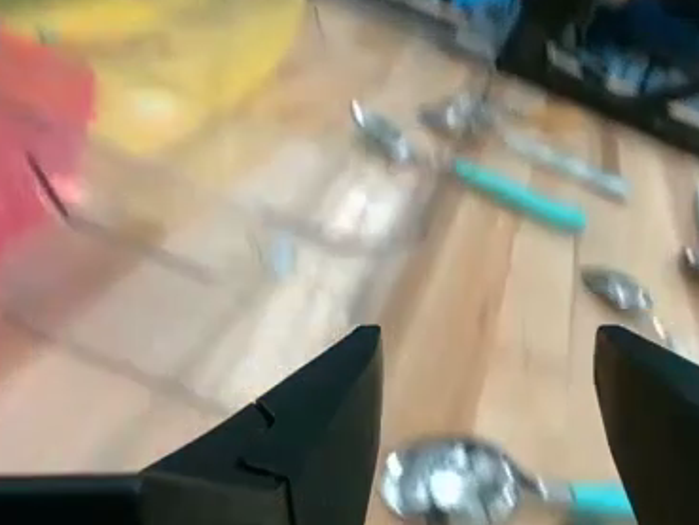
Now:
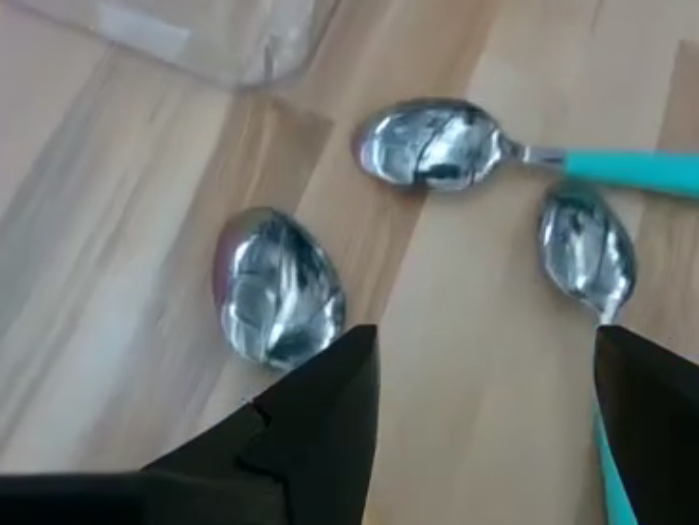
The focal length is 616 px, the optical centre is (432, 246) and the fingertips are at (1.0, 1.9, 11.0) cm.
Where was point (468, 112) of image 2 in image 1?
[478, 450]
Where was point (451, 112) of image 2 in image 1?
[466, 449]
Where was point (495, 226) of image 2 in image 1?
out of view
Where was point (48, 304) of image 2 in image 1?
out of view
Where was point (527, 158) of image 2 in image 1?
[539, 494]
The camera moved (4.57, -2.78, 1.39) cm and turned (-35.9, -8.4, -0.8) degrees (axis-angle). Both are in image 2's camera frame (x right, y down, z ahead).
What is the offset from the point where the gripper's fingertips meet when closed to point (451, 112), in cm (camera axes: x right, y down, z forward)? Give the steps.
Match in image 1: (466, 449)
Lens distortion: small
With the camera's turn undone = (466, 449) rotated by (35.9, 8.4, 0.8) degrees = (561, 50)
Shift in x = 561 - 451 = 110 px
Pixels from centre = 561 - 432 = 129 px
Depth = (focal length * move right - pixels from centre * move ahead) / shift = (616 * 4.57 - 129 * 1.39) / 110 = (2815.12 - 179.31) / 110 = 2635.81 / 110 = 24.0 cm
Right of the camera = (x - centre x) * depth / focal length = (451 - 432) * 24.0 / 616 = 0.7 cm
Down from the camera = (y - centre y) * depth / focal length = (112 - 246) * 24.0 / 616 = -5.2 cm
From the fingertips = (right, down, depth) - fingertips = (0.7, -5.2, 24.0) - (1.0, 1.9, 11.0) = (-0.3, -7.1, 13.0) cm
Between the fingers? no
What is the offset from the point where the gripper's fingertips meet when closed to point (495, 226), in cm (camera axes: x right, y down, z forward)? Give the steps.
Match in image 1: out of view, so can't triangulate
Depth by eye: about 23.9 cm
Right of the camera = (x - centre x) * depth / focal length = (495 - 432) * 23.9 / 616 = 2.4 cm
Down from the camera = (y - centre y) * depth / focal length = (226 - 246) * 23.9 / 616 = -0.8 cm
From the fingertips = (right, down, depth) - fingertips = (2.4, -0.8, 23.9) - (1.0, 1.9, 11.0) = (1.4, -2.7, 12.9) cm
Between the fingers? no
